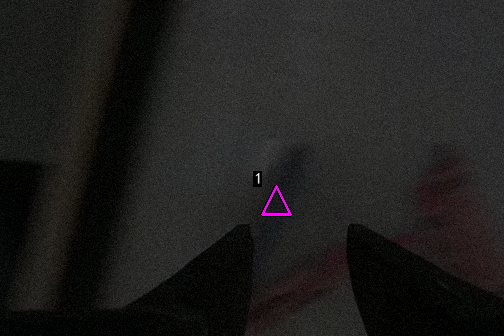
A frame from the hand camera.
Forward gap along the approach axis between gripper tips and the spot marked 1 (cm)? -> 8.9 cm.
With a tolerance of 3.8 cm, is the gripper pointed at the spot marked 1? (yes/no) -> Yes.
